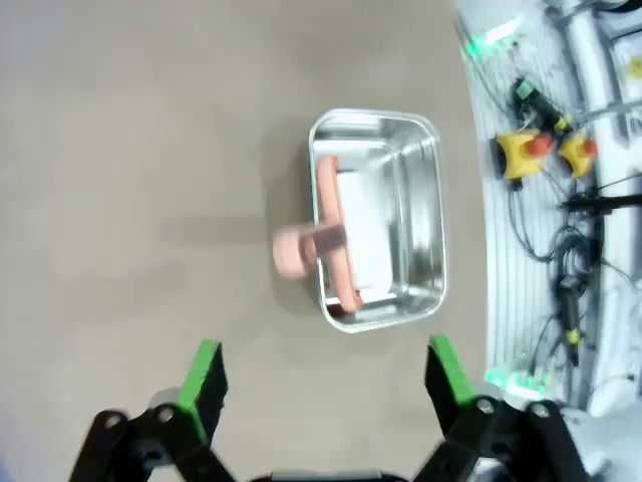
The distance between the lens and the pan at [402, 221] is 375mm.
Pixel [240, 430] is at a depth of 324mm.
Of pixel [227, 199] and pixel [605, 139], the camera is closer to pixel [227, 199].
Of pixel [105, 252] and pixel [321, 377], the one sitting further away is pixel [321, 377].
